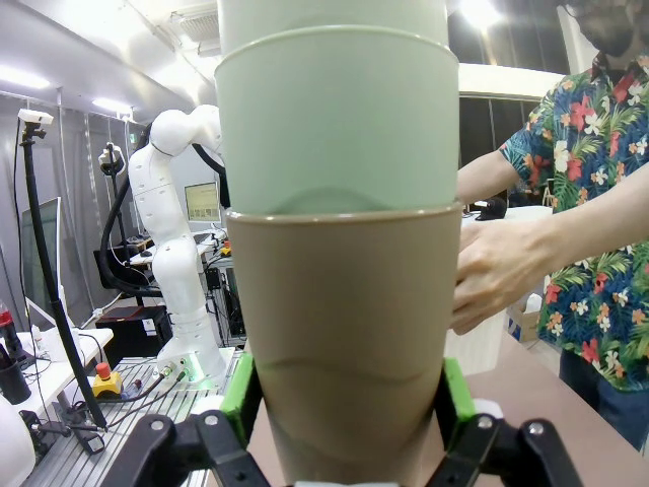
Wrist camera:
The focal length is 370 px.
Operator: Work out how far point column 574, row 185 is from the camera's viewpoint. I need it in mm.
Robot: 557 mm
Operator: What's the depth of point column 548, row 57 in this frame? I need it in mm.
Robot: 4721 mm
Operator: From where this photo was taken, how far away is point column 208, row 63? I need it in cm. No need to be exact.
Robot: 342 cm
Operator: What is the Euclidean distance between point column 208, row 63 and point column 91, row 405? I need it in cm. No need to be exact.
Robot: 380 cm
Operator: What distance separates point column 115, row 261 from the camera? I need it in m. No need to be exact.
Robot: 2.34 m
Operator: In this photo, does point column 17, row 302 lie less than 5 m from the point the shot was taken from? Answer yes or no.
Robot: Yes
